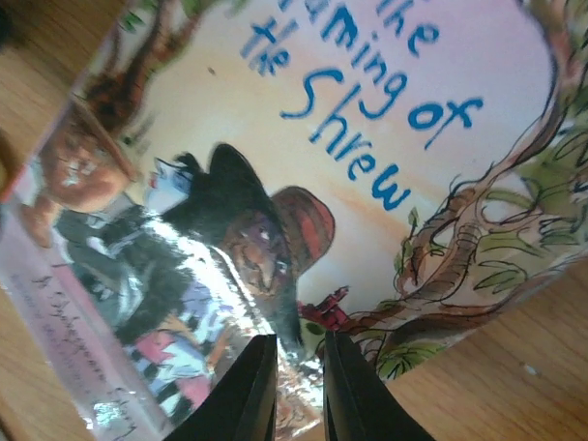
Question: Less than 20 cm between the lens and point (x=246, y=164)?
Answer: Yep

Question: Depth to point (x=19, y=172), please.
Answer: 14.3 cm

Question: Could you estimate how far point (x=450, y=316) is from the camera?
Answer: 9.4 cm

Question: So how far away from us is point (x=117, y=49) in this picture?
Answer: 12.0 cm

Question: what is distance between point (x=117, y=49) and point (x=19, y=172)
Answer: 6.4 cm

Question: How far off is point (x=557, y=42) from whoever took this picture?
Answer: 8.1 cm

